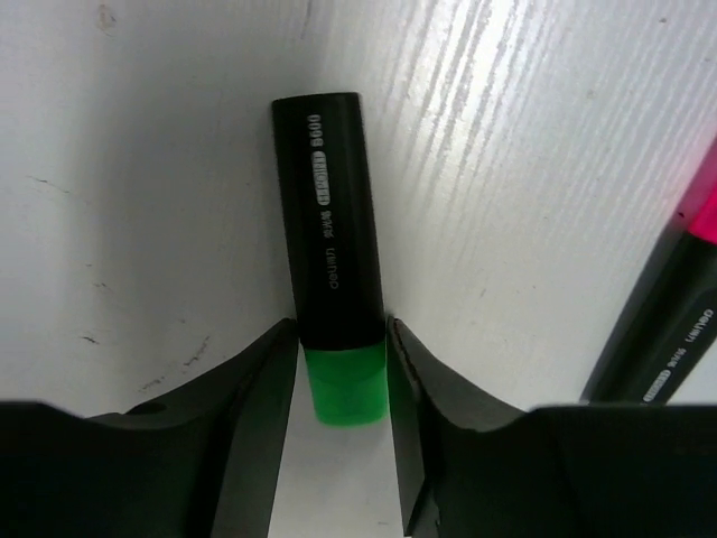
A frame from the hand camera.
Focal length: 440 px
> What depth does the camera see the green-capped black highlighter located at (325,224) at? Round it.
Around 5 in
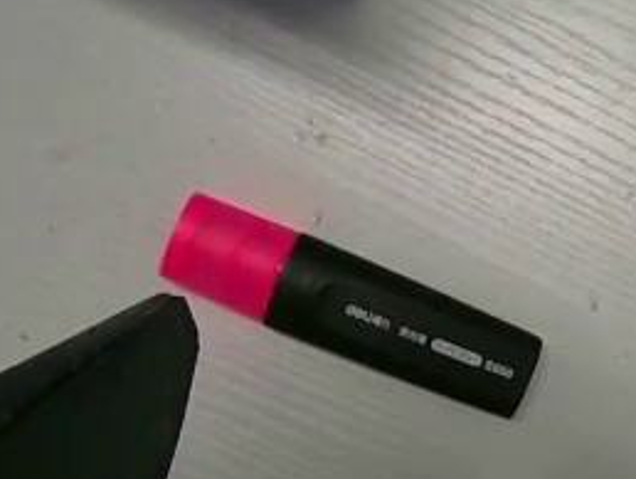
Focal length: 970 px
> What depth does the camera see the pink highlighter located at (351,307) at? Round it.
Around 10 in
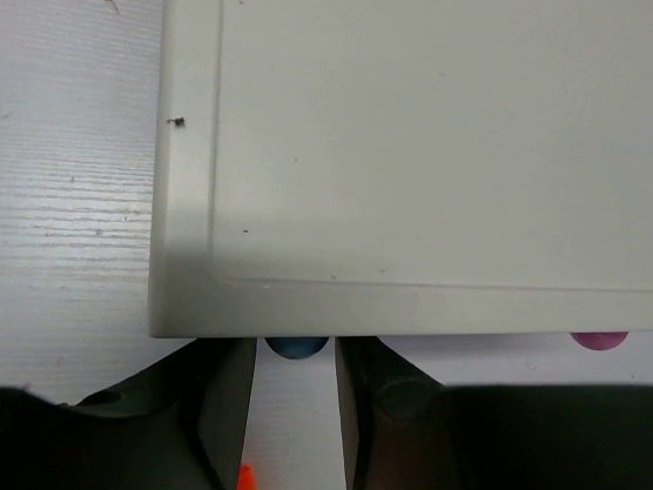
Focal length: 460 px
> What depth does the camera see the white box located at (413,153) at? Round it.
Around 4 in
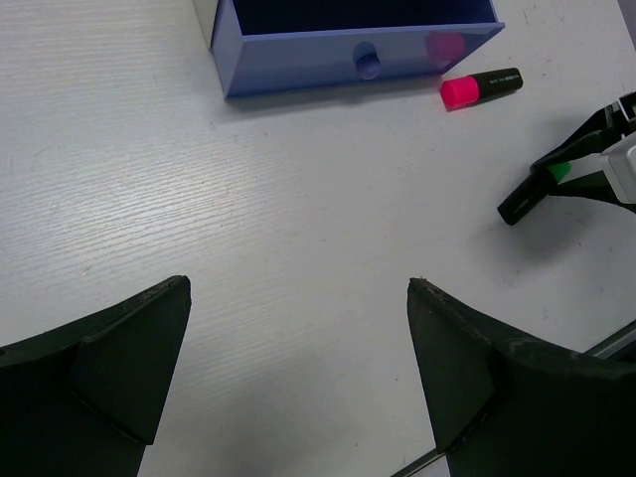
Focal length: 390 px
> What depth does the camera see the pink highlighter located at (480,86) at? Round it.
Around 15 in
